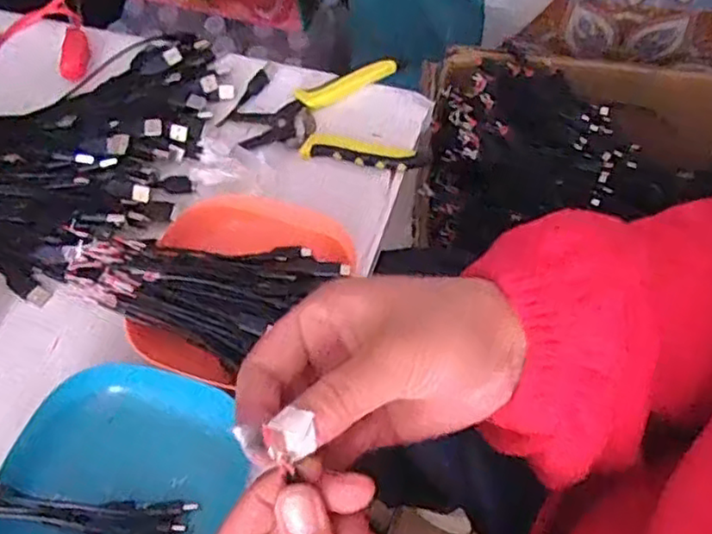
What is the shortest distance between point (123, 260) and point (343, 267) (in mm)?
145

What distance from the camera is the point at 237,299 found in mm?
444

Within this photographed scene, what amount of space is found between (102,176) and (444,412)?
0.35 meters

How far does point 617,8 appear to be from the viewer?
719 millimetres

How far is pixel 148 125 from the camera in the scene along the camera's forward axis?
1.752 feet

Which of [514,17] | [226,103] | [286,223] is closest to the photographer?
[286,223]

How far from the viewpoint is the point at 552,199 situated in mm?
585

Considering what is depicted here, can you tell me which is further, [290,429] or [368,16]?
[368,16]

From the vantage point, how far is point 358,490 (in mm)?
250

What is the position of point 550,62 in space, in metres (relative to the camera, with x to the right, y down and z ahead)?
(0.201, -0.211, 0.689)

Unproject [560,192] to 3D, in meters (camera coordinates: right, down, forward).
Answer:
(0.178, -0.064, 0.582)

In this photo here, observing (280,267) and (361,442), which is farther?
(280,267)

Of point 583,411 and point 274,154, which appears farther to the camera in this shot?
point 274,154

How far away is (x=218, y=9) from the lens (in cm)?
102.8

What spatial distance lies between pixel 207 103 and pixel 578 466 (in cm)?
41.1

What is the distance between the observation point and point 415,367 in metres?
0.27

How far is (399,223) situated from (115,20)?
2.172 ft

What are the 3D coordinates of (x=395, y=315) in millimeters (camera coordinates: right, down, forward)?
(16, 19, 268)

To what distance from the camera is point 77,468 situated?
0.41 meters

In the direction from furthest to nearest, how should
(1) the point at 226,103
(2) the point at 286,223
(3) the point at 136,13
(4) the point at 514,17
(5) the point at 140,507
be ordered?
1. (3) the point at 136,13
2. (4) the point at 514,17
3. (1) the point at 226,103
4. (2) the point at 286,223
5. (5) the point at 140,507

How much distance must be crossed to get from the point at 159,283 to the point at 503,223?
304mm

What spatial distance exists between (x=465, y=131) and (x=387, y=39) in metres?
0.26

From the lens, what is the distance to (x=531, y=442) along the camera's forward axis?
301 millimetres
